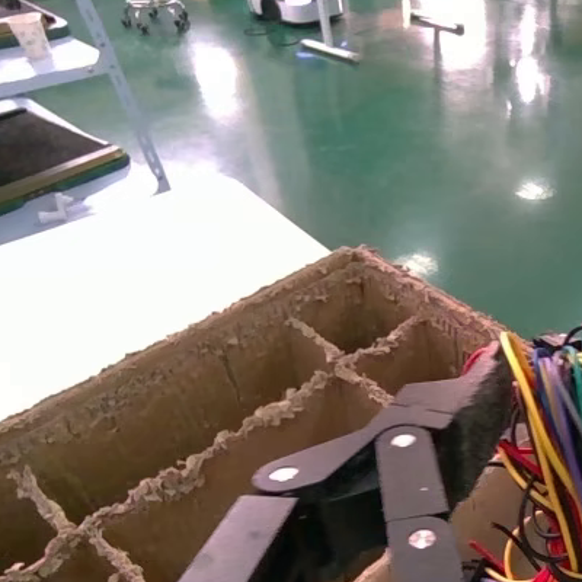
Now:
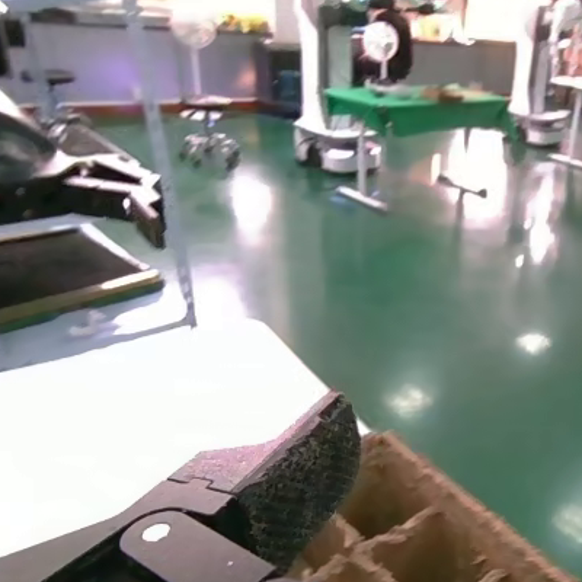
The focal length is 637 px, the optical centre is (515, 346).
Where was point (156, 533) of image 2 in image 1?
on the gripper
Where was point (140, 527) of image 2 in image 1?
on the gripper
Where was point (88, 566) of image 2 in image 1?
on the gripper
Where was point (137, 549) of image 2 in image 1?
on the gripper
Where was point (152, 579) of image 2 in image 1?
on the gripper
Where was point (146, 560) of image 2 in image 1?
on the gripper
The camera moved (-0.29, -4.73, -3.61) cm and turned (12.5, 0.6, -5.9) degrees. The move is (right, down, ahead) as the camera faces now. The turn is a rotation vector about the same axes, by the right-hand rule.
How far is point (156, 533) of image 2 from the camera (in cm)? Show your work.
Same point in image 1: it moves with the camera, so can't triangulate
Depth by eye ~ 8.9 cm
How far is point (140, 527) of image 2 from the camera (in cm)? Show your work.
Same point in image 1: it moves with the camera, so can't triangulate
Depth by eye ~ 9.1 cm
